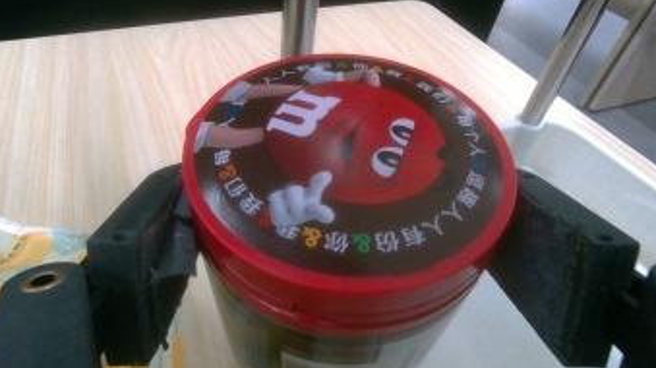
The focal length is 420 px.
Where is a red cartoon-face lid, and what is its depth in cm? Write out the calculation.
Position in the image: (343, 167)
Endpoints: (268, 143), (444, 143)
Size in the image = 444 − 268 = 176 px
True size ≈ 3.5 cm
Distance = focal length × true size ÷ size in the image = 420 × 3.5 ÷ 176 = 8.4 cm
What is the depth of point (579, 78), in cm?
155.8
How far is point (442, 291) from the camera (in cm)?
6.7
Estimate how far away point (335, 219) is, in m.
0.070
